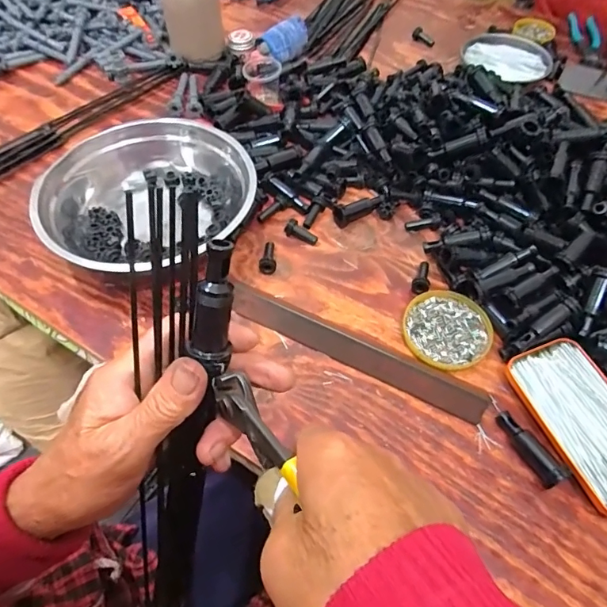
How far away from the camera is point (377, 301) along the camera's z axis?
19.19 inches

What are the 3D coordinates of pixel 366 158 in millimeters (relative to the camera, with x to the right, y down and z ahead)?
(78, -181, 587)

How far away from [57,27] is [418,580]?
0.889 m

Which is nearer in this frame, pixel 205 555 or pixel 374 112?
pixel 205 555

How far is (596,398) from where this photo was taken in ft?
1.359

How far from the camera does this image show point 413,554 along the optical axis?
0.143 meters

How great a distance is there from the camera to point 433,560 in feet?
0.464

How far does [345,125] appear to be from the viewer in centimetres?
59.4

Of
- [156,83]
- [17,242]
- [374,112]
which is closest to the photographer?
[17,242]

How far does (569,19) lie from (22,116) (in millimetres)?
894

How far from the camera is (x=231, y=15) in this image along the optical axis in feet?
2.695

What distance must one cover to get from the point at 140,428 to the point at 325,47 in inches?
27.74

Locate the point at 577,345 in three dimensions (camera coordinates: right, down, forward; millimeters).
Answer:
(254, 39, 437)

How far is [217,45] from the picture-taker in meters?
0.742

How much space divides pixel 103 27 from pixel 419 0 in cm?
55.9

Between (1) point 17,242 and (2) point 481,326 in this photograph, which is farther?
(1) point 17,242

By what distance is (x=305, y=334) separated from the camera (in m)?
0.459

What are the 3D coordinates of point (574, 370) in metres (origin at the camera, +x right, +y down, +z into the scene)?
(0.246, 0.061, 0.428)

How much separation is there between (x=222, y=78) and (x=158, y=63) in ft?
0.344

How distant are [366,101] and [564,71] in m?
0.340

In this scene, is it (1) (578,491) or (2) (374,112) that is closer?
(1) (578,491)

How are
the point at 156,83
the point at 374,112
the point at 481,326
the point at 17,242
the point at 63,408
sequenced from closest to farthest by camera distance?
the point at 63,408
the point at 481,326
the point at 17,242
the point at 374,112
the point at 156,83

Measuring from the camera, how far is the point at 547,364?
433mm
